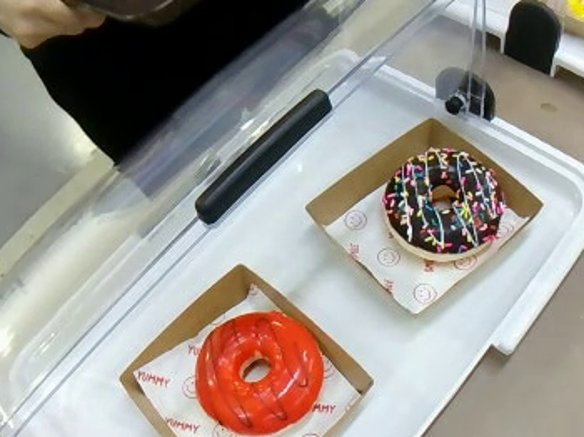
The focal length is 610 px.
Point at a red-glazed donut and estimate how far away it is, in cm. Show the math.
Location: (267, 404)
Opposite edges: (196, 373), (322, 373)
Apparent span = 322 - 196 = 126 px
True span ≈ 9.0 cm
Depth = focal length × true span / apparent span = 610 × 9.0 / 126 = 43.6 cm
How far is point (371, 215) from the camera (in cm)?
48.3
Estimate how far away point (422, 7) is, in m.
0.355
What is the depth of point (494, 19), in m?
0.569
